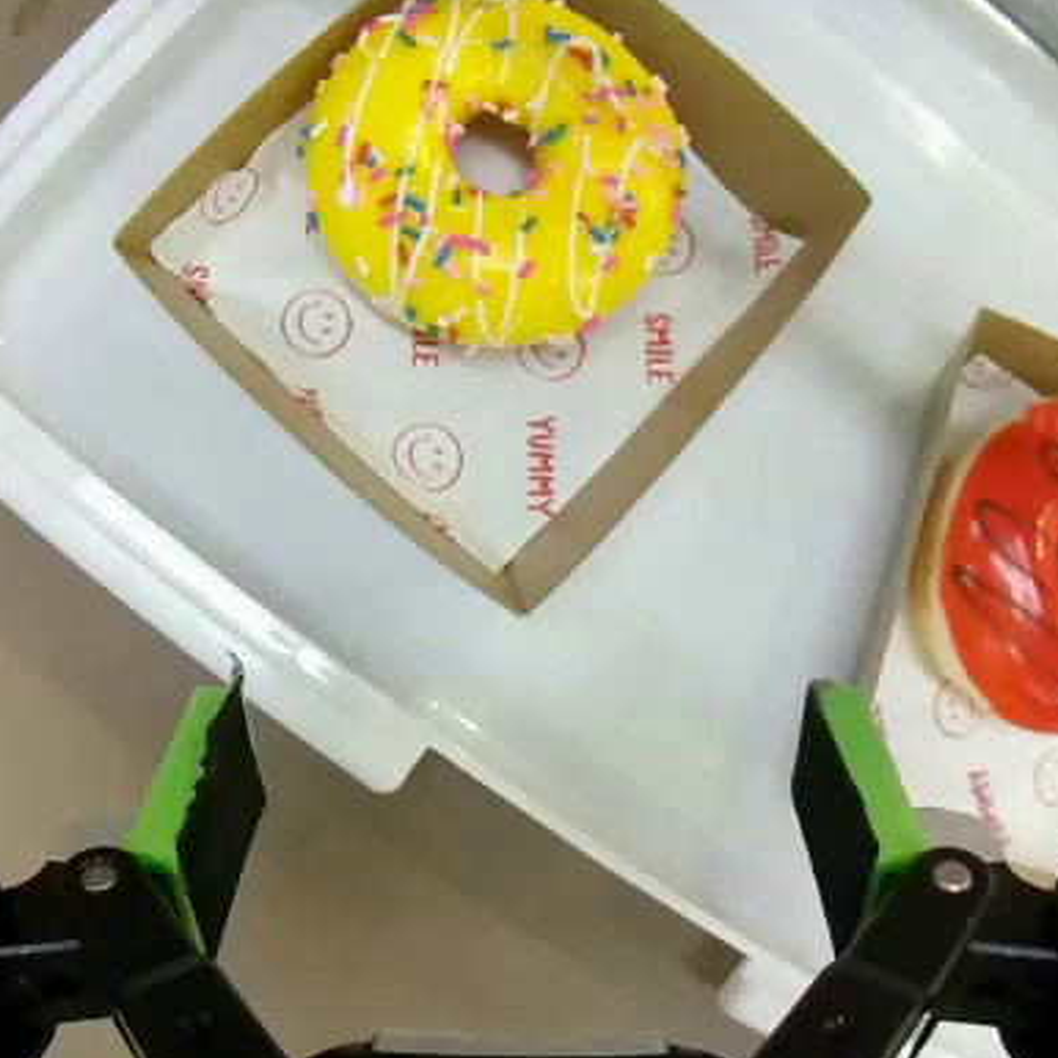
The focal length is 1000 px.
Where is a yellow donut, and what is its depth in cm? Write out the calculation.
Position in the image: (483, 271)
Endpoints: (333, 65), (650, 271)
Size in the image = √((650 - 333)² + (271 - 65)²) = 378 px
Actual size ≈ 9.1 cm
Distance = focal length × actual size / size in the image = 1000 × 9.1 / 378 = 24.1 cm
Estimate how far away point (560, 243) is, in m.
0.225
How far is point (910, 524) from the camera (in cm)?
25.1
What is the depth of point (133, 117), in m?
0.240
